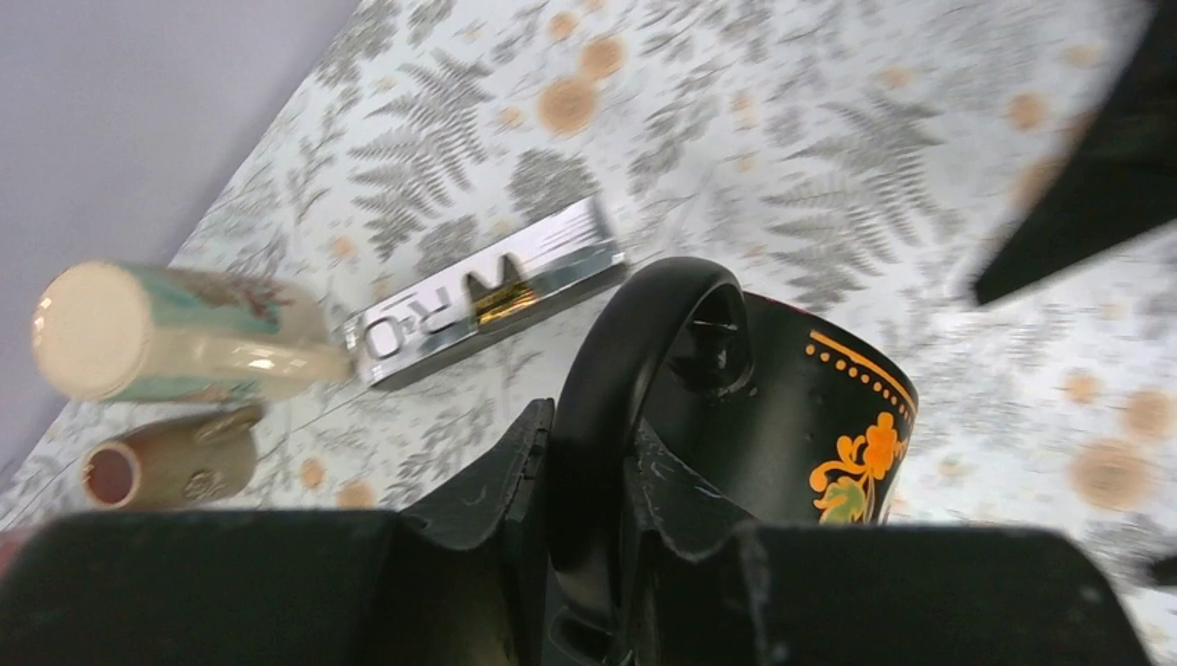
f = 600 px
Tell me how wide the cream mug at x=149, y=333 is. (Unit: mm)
76 millimetres.
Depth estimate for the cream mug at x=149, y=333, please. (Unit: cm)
30.2 centimetres.
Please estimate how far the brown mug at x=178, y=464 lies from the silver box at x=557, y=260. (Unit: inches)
10.9 inches.
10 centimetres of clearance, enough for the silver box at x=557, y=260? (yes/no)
Yes.
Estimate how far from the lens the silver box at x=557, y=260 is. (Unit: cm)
36.8 centimetres.
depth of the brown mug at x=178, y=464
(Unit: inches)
14.9 inches.
